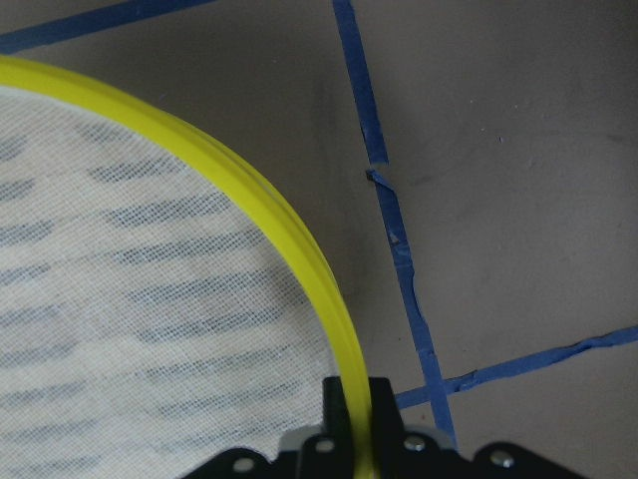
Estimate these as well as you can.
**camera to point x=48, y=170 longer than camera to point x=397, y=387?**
no

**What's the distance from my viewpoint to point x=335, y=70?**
approximately 23.7 centimetres

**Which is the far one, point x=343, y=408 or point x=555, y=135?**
point x=555, y=135

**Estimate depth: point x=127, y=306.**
approximately 15.6 centimetres

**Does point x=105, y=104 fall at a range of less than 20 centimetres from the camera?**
yes

